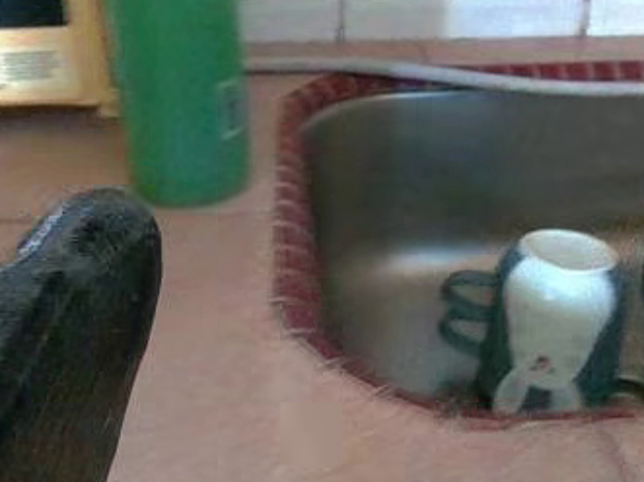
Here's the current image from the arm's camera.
<question>So how far away from us is pixel (x=590, y=376) in this picture? (in cm)</question>
<answer>Approximately 43.5 cm.</answer>
<question>Distance from pixel (x=143, y=28) to pixel (x=4, y=473)? (in cm)</question>
<answer>roughly 27.7 cm</answer>
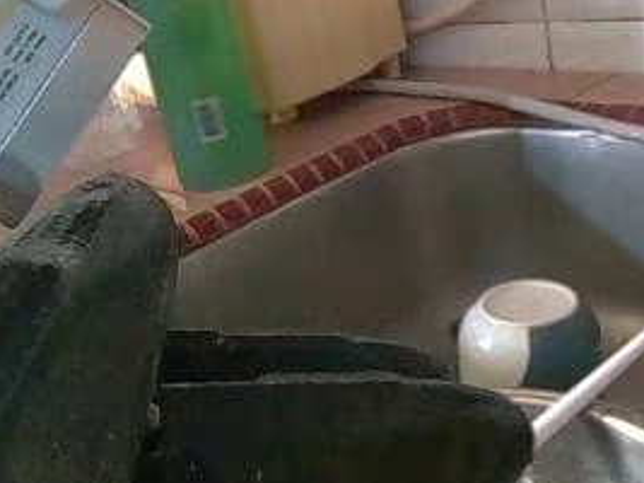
<question>So how far away from us is pixel (x=18, y=245) in this picture? (in cm)</question>
<answer>Approximately 8.2 cm.</answer>
<question>Distance from pixel (x=539, y=37) to pixel (x=317, y=271)? (in cm)</question>
<answer>roughly 24.5 cm</answer>
